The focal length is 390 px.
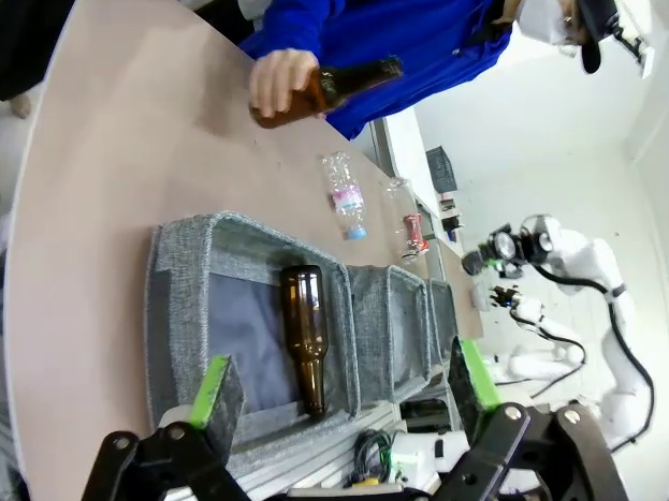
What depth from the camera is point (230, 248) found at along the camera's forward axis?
42.2 centimetres

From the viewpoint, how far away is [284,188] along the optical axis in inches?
23.43

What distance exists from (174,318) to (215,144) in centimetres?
25.3

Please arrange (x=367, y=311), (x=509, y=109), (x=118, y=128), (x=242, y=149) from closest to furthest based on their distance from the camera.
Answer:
(x=118, y=128)
(x=242, y=149)
(x=367, y=311)
(x=509, y=109)

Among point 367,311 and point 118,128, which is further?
point 367,311

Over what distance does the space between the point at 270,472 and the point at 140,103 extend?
598mm

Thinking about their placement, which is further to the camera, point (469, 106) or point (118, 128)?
point (469, 106)

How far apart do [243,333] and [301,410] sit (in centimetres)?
13.8

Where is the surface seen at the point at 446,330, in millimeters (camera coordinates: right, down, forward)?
(332, 239, 1114)

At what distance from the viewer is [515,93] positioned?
202.6cm

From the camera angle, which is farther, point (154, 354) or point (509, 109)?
point (509, 109)

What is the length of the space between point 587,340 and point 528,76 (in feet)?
6.67

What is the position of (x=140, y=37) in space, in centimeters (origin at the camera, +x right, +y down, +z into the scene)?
(-22.8, -25.2, 37.1)

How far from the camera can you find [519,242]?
2.813 ft

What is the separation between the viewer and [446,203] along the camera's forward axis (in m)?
2.18

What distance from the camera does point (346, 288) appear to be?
533mm

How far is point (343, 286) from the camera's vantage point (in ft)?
1.75

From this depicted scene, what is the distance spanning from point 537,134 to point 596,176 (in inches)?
26.01

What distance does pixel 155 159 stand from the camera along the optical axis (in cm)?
37.3

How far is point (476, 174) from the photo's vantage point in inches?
121.68

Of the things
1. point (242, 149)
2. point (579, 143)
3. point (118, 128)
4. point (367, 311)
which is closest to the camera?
point (118, 128)

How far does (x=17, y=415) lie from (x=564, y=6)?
37.36 inches

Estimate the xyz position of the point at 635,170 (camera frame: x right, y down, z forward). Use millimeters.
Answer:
(2380, -645, 2394)
